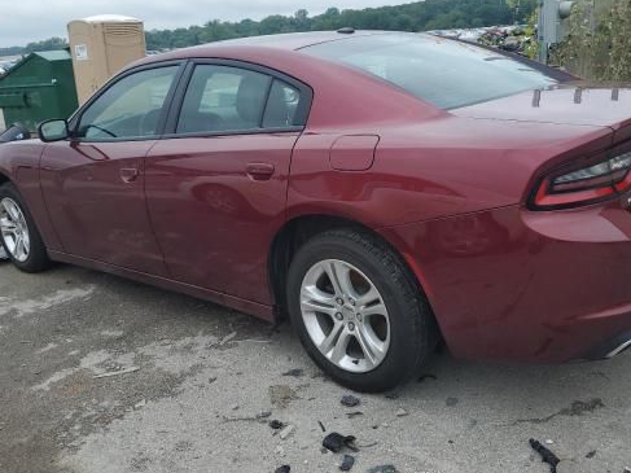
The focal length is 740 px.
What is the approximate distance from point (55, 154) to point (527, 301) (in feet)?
10.5

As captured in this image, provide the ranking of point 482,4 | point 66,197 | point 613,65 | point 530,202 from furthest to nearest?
1. point 482,4
2. point 613,65
3. point 66,197
4. point 530,202

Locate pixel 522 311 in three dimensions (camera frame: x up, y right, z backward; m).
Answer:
(-0.27, 0.74, -2.63)

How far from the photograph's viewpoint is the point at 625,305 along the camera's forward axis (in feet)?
8.36

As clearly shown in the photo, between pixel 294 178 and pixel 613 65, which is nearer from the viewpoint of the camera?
pixel 294 178

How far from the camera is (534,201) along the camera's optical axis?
2498 millimetres

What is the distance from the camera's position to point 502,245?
257 centimetres

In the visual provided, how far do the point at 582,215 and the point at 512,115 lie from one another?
0.55 meters

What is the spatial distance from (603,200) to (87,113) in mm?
3186

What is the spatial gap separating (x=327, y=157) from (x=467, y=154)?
2.05ft

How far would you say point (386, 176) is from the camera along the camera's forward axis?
110 inches

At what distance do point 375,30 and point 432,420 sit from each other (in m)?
2.28

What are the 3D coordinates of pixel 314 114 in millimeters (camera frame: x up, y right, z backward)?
(525, -6, -3170)

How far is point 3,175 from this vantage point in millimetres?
5346

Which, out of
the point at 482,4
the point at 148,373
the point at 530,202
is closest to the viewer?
the point at 530,202

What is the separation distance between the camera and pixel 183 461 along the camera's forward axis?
2870 mm

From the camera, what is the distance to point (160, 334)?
412 centimetres

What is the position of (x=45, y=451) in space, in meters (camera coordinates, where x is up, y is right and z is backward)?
(-0.88, -1.10, -3.03)

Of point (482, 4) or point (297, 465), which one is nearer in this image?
point (297, 465)

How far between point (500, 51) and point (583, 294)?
87.0 inches

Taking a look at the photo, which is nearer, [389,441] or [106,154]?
[389,441]

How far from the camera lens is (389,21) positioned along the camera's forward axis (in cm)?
1069

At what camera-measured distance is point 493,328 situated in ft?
8.97
